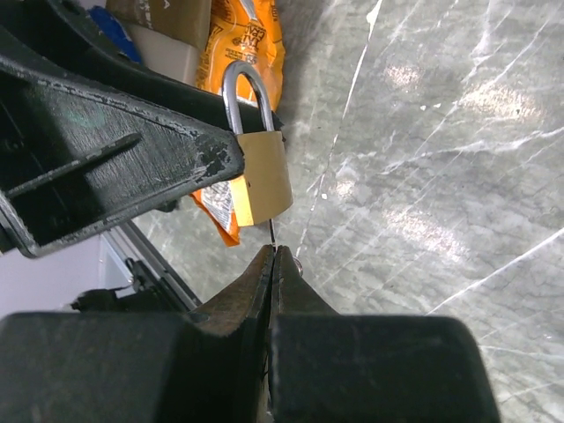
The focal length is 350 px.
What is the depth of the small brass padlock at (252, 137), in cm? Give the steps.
Real size ≈ 5.8 cm
Edges: (239, 60), (266, 220)
Apparent size = sqrt((266 - 239)^2 + (220 - 60)^2) = 162 px
Distance = focal length * real size / apparent size = 350 * 5.8 / 162 = 12.5 cm
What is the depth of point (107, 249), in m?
0.79
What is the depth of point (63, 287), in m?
0.81
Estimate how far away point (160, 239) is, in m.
0.60
